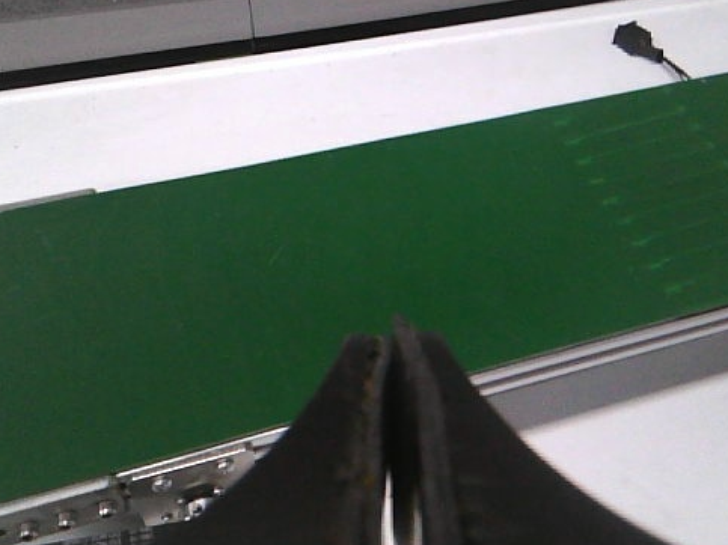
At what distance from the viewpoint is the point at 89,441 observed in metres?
0.30

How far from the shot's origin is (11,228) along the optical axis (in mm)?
368

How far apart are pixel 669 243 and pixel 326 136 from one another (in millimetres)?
242

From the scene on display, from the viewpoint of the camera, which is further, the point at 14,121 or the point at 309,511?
the point at 14,121

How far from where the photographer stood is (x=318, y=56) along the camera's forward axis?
1.823ft

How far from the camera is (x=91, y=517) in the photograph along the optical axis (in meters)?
0.30

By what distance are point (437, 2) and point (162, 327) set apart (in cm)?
36.8

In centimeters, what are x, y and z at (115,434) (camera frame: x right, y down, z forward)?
(-9.9, 6.4, 30.5)

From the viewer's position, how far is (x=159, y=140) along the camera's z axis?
501mm

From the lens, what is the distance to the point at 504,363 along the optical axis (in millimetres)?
324

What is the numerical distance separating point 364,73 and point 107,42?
0.611 ft

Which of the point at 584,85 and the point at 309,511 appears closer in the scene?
the point at 309,511

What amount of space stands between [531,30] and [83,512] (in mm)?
466

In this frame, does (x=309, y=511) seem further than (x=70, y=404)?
No

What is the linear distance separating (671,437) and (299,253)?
0.21m

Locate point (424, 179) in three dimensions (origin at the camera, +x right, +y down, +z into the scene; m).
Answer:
(0.032, -0.049, 0.387)

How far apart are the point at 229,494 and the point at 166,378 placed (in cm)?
25.5

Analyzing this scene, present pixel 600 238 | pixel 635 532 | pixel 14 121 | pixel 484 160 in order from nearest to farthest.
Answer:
pixel 635 532, pixel 600 238, pixel 484 160, pixel 14 121

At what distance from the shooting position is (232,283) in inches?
13.70

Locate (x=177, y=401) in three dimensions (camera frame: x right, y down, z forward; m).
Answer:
(-0.077, 0.053, 0.313)

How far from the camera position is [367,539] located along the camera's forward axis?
73mm

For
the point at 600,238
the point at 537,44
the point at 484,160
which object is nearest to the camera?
the point at 600,238

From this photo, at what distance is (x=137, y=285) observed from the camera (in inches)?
13.71
